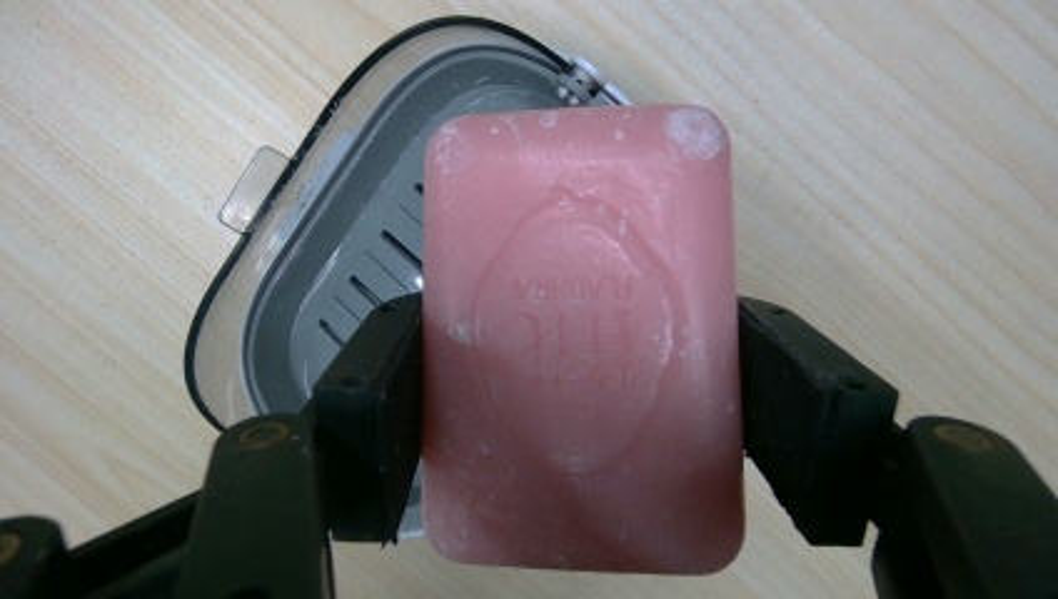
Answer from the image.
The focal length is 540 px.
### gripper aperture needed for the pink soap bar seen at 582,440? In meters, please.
Something like 0.048 m.

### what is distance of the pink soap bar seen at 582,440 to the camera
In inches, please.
The camera is 3.3 in from the pink soap bar seen at 582,440.

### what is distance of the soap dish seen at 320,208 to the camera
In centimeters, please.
Estimated at 14.6 cm.

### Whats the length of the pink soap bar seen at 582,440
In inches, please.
2.8 in end to end.

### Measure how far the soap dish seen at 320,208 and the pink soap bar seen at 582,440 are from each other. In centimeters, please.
I get 10.1 cm.

